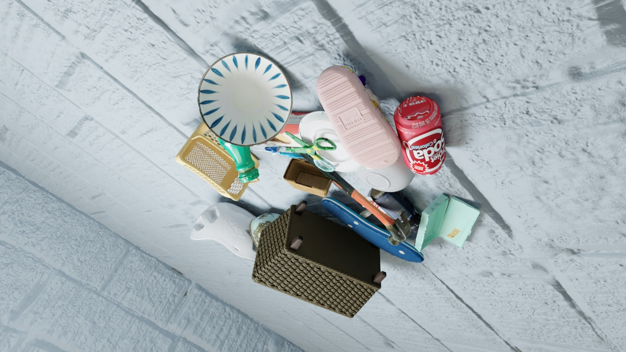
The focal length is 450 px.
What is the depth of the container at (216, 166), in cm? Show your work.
Edges: (187, 140), (248, 185)
Physical size across the line of sight ≈ 18.7 cm
Apparent size = √((248 − 187)² + (185 − 140)²) = 76 px
Distance from the camera = focal length × physical size ÷ apparent size = 450 × 18.7 ÷ 76 = 110.7 cm
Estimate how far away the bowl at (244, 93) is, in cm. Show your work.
Edges: (197, 97), (292, 97)
Physical size across the line of sight ≈ 18.4 cm
Apparent size = 292 − 197 = 95 px
Distance from the camera = focal length × physical size ÷ apparent size = 450 × 18.4 ÷ 95 = 87.2 cm
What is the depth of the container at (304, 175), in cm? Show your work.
Edges: (286, 168), (330, 186)
Physical size across the line of sight ≈ 11.4 cm
Apparent size = √((330 − 286)² + (186 − 168)²) = 48 px
Distance from the camera = focal length × physical size ÷ apparent size = 450 × 11.4 ÷ 48 = 106.9 cm
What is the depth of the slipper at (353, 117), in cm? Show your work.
Edges: (327, 68), (385, 167)
Physical size across the line of sight ≈ 19.7 cm
Apparent size = √((385 − 327)² + (167 − 68)²) = 115 px
Distance from the camera = focal length × physical size ÷ apparent size = 450 × 19.7 ÷ 115 = 77.1 cm
